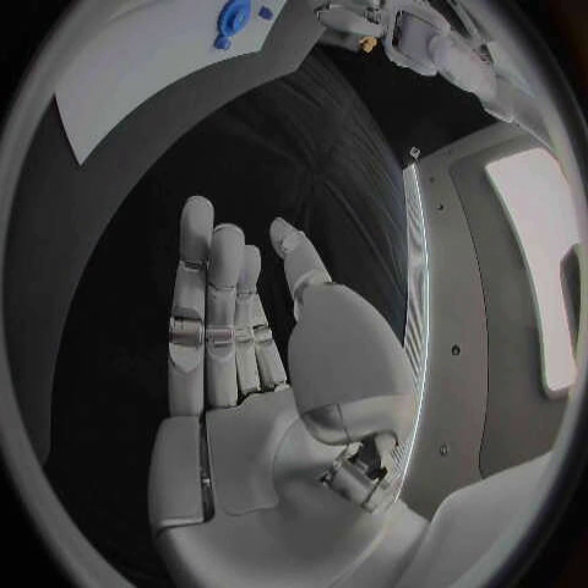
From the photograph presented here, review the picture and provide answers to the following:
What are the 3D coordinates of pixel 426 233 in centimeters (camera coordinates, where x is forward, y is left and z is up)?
(136.0, -147.6, 51.9)

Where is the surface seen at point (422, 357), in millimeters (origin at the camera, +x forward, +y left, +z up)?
(1064, -1098, -420)

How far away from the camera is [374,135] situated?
55.73 inches

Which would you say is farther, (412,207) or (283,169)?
(412,207)

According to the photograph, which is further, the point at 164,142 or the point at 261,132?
the point at 261,132

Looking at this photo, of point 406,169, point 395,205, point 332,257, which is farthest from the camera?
point 406,169

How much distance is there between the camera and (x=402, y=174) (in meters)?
1.755

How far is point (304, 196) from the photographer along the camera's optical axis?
0.730 metres

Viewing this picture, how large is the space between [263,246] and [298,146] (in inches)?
21.19

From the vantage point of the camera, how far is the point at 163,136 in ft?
0.603

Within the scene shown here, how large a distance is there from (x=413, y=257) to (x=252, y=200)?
150.8 centimetres

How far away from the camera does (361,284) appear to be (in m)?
0.874

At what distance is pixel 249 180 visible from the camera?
573mm

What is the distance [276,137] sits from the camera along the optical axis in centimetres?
67.2

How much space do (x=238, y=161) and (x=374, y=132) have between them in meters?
1.844

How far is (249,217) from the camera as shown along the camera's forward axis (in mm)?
560

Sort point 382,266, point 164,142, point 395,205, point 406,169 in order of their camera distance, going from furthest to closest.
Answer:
1. point 406,169
2. point 395,205
3. point 382,266
4. point 164,142

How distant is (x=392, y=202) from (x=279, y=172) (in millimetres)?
1256

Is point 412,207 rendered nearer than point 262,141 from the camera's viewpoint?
No

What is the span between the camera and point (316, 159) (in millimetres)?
808

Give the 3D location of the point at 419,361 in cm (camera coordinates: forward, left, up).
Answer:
(104.9, -105.9, -44.5)

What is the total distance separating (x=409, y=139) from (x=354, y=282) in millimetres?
2226

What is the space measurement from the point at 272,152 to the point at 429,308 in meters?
1.559
